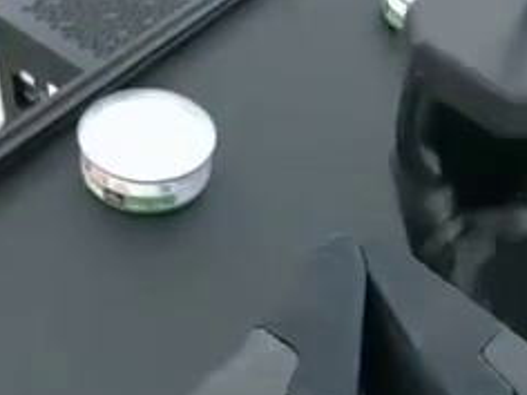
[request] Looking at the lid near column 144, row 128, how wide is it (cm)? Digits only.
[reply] 8.5
